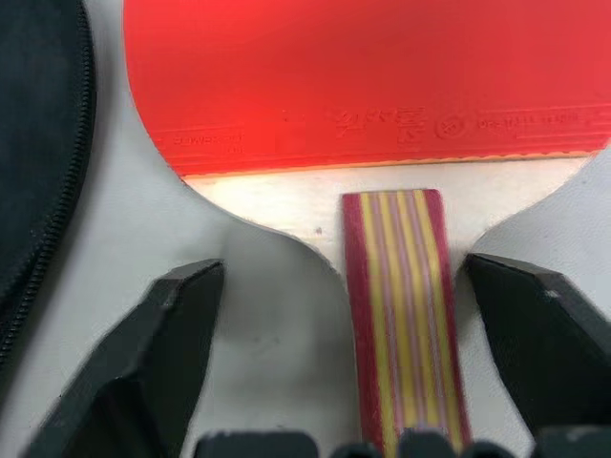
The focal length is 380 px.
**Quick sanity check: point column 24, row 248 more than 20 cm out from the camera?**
No

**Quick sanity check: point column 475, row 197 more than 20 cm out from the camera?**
No

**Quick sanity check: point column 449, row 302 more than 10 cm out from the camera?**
No

